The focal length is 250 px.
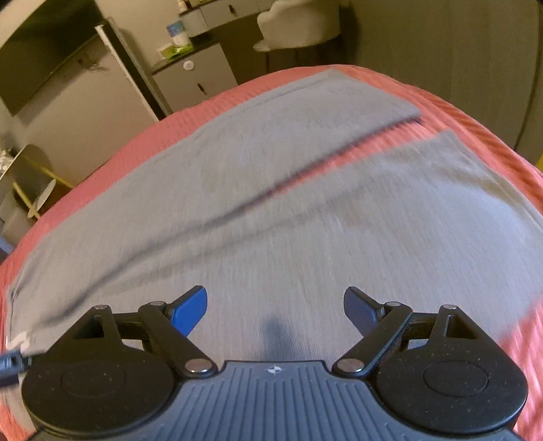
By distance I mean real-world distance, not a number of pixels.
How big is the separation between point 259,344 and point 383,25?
58.12 inches

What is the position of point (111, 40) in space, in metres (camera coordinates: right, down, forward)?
(-0.966, -1.099, 1.064)

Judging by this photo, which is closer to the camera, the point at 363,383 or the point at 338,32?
the point at 363,383

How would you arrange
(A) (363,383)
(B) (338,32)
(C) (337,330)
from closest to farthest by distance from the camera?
(A) (363,383) < (C) (337,330) < (B) (338,32)

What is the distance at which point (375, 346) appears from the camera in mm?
63

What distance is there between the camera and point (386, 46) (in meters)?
1.054

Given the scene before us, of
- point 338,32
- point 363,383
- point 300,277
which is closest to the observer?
point 363,383

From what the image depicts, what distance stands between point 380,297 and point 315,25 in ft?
4.566

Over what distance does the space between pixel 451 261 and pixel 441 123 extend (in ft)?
0.828

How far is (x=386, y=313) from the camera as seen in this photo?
89 mm

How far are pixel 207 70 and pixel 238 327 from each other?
1.486 m

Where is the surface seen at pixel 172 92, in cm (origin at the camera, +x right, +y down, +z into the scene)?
(-58.7, -76.6, 133.0)

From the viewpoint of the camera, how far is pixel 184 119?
0.536m

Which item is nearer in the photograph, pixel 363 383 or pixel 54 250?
pixel 363 383

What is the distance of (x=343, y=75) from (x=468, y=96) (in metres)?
0.713

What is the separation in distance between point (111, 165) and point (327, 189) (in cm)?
54.4

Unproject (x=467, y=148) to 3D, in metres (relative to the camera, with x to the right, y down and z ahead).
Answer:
(0.268, -0.101, 0.272)

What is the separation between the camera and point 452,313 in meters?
0.074

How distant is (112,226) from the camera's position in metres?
0.390

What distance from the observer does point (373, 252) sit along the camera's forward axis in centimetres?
23.4

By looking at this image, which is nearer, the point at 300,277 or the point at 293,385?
the point at 293,385

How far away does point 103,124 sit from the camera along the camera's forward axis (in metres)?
1.714

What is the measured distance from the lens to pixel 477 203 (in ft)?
0.729
